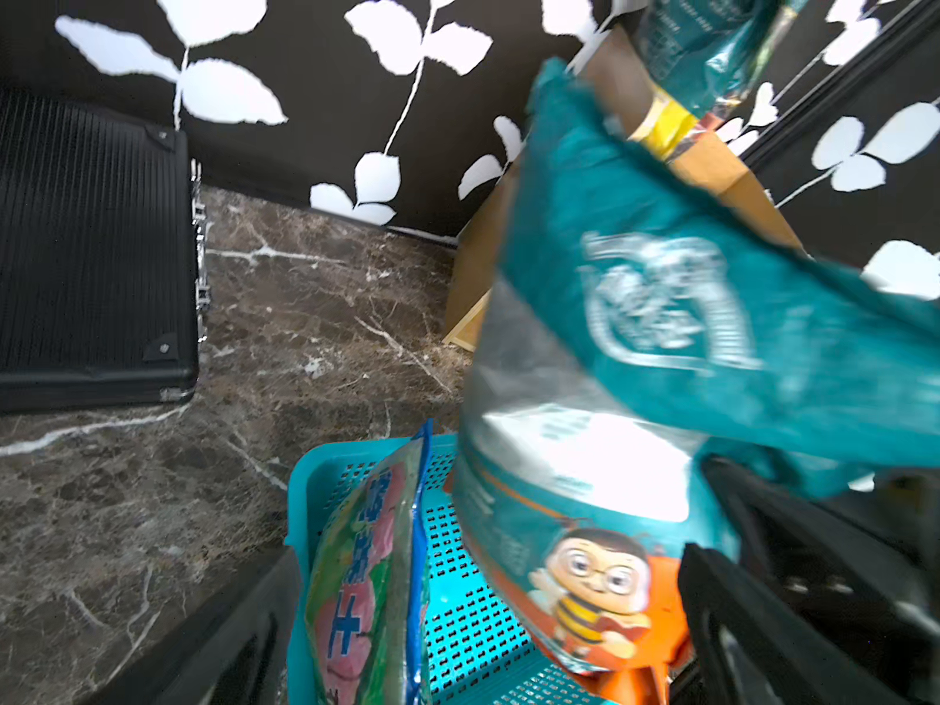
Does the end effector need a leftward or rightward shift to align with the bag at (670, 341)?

right

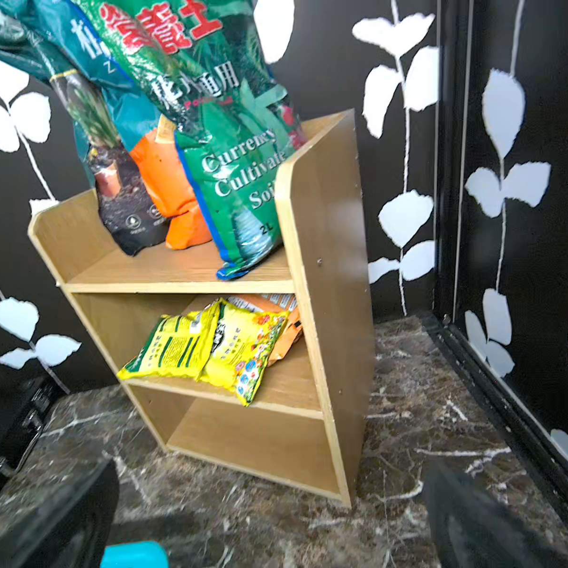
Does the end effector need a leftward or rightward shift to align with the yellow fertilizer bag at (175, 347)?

left

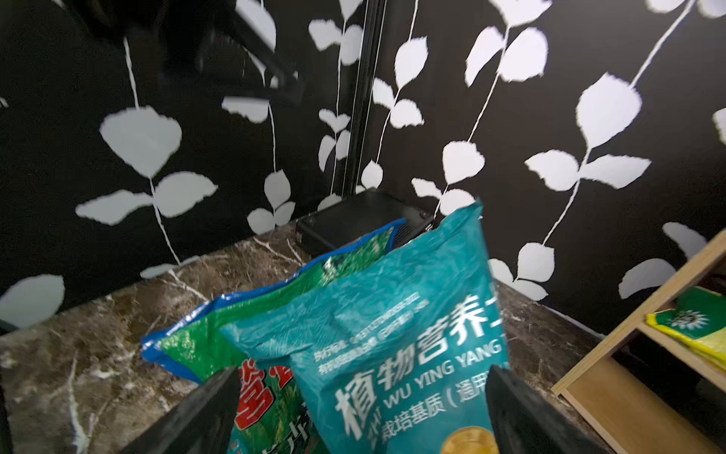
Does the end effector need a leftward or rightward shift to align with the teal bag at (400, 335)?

right

